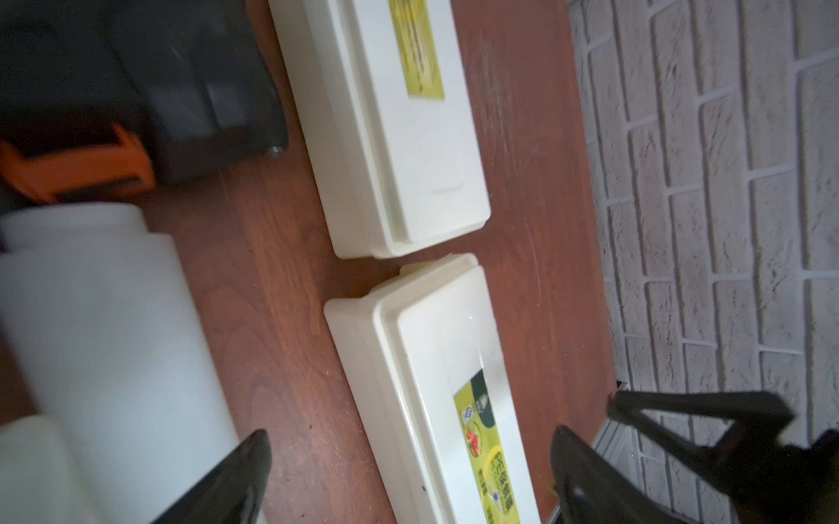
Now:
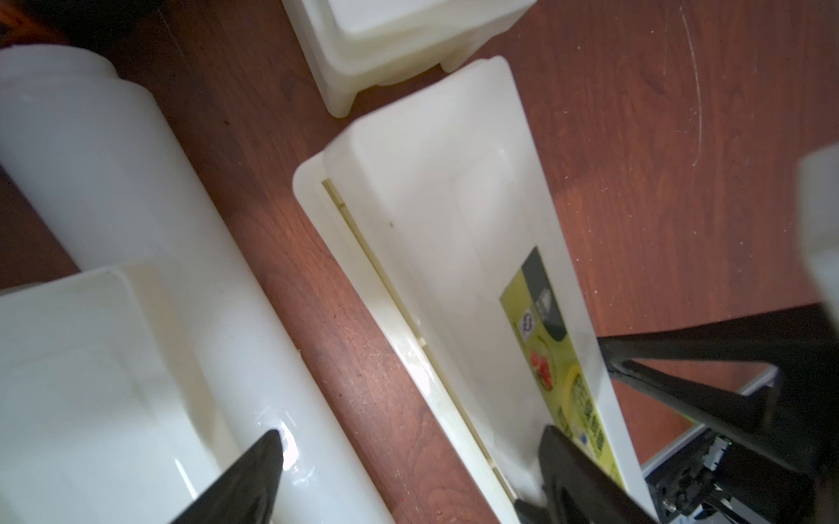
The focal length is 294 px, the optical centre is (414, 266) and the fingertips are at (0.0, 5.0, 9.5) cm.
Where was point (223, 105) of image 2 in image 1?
[251, 238]
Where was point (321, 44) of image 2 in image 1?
[386, 238]
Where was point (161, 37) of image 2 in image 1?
[214, 183]
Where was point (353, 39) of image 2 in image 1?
[411, 243]
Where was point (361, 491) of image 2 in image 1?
out of view
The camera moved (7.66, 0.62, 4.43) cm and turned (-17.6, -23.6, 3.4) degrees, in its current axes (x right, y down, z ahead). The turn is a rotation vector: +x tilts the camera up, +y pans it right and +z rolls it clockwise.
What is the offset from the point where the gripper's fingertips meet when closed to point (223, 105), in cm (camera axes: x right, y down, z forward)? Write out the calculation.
Match in image 1: (251, 238)
Lens distortion: small
Without the rotation = (251, 238) rotated by (17.6, 23.6, -3.4) degrees = (377, 156)
Disparity in x = 377 - 223 = 154 px
Pixels from centre = 377 - 414 = -37 px
Depth = (focal length * move right - pixels from centre * move ahead) / disparity = (294 * 7.66 - (-37) * 4.43) / 154 = (2252.04 - (-163.91)) / 154 = 2415.95 / 154 = 15.7 cm
Right of the camera ~ -10.3 cm
Down from the camera ~ -8.1 cm
From the fingertips = (right, down, depth) - fingertips = (-10.3, -8.1, 15.7) - (0.0, 5.0, 9.5) = (-10.3, -13.1, 6.2) cm
Between the fingers? no
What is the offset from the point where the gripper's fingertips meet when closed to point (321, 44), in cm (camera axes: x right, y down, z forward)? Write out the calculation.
Match in image 1: (386, 238)
Lens distortion: small
Without the rotation = (386, 238) rotated by (17.6, 23.6, -3.4) degrees = (509, 134)
Disparity in x = 509 - 321 = 188 px
Pixels from centre = 509 - 414 = 95 px
Depth = (focal length * move right - pixels from centre * move ahead) / disparity = (294 * 7.66 - 95 * 4.43) / 188 = (2252.04 - 420.85) / 188 = 1831.19 / 188 = 9.7 cm
Right of the camera ~ -3.1 cm
Down from the camera ~ -6.9 cm
From the fingertips = (right, down, depth) - fingertips = (-3.1, -6.9, 9.7) - (0.0, 5.0, 9.5) = (-3.1, -11.9, 0.2) cm
Between the fingers? no
